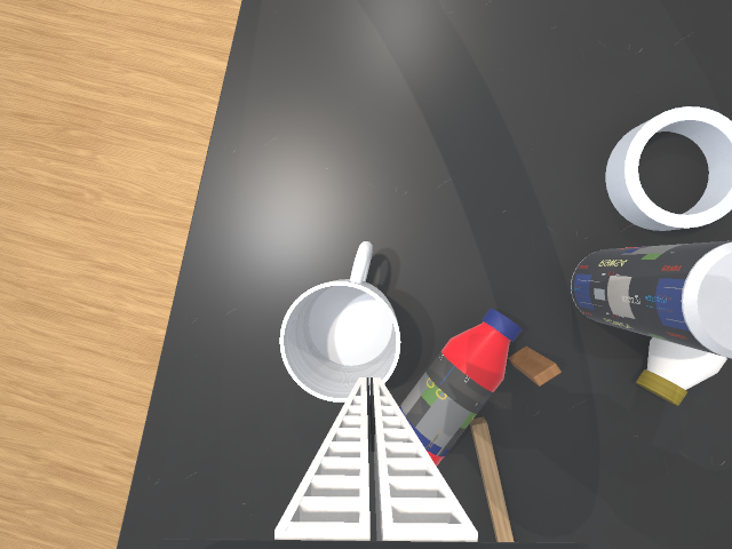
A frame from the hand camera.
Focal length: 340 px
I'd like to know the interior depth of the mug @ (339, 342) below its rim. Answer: approx. 7.2 cm
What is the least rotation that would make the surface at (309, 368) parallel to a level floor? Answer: approx. 89°
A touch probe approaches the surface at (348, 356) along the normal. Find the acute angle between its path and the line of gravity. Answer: approx. 0°
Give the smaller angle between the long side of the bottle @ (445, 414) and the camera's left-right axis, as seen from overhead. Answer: approx. 54°
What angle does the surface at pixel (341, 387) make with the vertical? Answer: approx. 1°
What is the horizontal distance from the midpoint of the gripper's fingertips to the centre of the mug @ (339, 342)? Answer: approx. 2.6 cm
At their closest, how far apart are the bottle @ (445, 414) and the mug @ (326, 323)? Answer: approx. 3.3 cm
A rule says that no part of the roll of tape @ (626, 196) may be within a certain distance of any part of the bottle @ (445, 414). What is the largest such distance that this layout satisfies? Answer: approx. 13.7 cm
